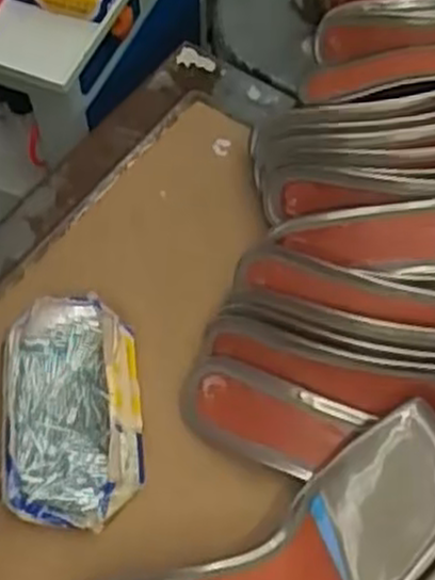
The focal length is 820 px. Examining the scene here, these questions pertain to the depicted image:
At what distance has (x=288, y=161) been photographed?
534 mm

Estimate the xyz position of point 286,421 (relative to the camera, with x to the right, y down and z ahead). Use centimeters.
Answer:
(3.8, 7.3, 47.9)

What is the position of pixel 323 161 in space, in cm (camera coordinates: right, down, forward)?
(6.8, -8.3, 52.8)

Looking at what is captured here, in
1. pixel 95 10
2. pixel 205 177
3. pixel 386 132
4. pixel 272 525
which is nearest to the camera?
pixel 272 525

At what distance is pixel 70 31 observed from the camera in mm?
768

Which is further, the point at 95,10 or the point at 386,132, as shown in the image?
the point at 95,10

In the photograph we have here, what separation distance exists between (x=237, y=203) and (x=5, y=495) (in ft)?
0.827

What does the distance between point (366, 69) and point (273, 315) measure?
19.1cm

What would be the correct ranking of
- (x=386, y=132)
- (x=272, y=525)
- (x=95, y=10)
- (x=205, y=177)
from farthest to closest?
(x=95, y=10) → (x=205, y=177) → (x=386, y=132) → (x=272, y=525)

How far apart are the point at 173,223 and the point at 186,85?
0.112 m

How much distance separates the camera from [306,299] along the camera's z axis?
49.7 cm

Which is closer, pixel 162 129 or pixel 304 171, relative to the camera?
pixel 304 171

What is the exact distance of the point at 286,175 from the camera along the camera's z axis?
53.1cm

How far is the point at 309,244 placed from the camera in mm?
521

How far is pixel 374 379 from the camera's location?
0.467 metres

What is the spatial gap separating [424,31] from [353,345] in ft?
0.797

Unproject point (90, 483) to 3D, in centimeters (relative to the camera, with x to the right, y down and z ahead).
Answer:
(-7.3, 10.9, 48.2)

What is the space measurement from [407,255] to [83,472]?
230 millimetres

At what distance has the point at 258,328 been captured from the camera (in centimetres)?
48.7

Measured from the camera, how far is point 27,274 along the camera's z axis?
554mm

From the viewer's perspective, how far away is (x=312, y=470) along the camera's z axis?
1.537 ft

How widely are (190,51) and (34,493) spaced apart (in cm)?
34.2

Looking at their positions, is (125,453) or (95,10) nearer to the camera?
(125,453)
